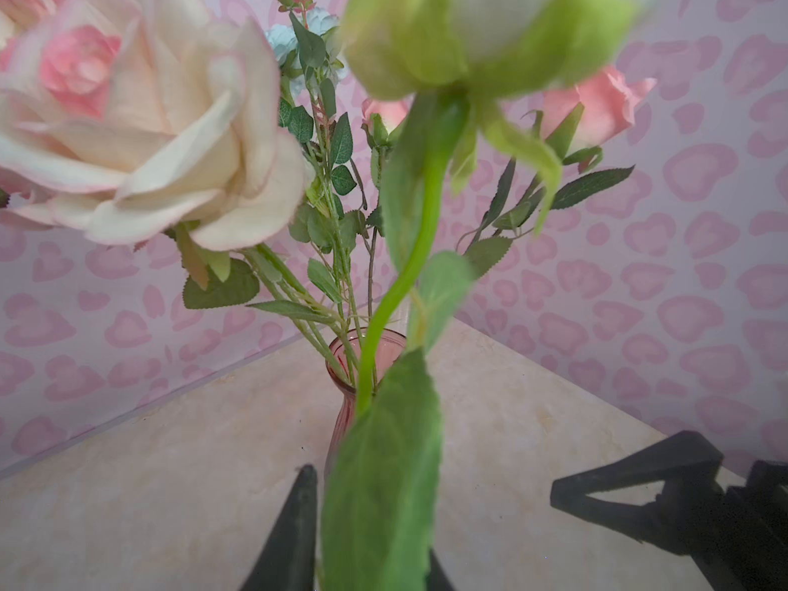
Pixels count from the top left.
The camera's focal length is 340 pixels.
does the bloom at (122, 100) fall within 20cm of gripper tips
Yes
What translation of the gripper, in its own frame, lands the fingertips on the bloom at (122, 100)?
Left: 2.1in, up: 3.5in, forward: 1.0in
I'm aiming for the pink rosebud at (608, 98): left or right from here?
Right
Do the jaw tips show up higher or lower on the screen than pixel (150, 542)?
Higher
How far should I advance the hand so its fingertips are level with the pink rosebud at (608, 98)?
6.6in
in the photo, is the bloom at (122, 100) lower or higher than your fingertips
Higher
